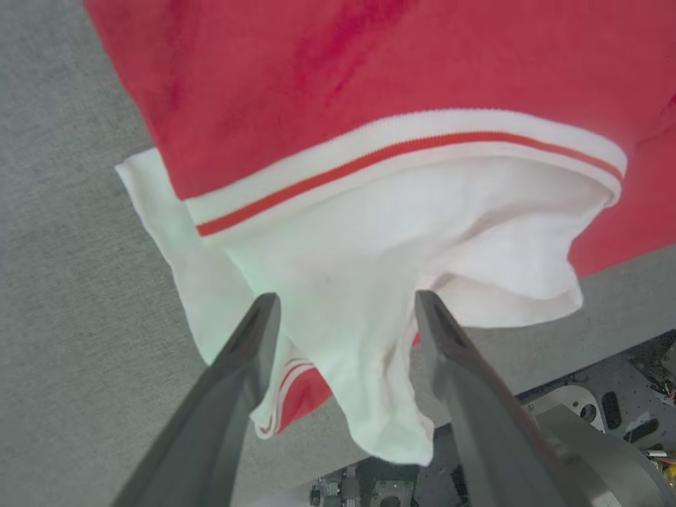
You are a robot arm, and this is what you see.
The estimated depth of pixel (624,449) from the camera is 321 millimetres.
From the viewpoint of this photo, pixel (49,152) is 153 millimetres away.
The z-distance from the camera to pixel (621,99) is 141 millimetres.
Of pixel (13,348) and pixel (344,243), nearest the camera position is pixel (344,243).
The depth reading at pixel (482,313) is 156 millimetres.
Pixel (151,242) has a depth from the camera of 159 millimetres.
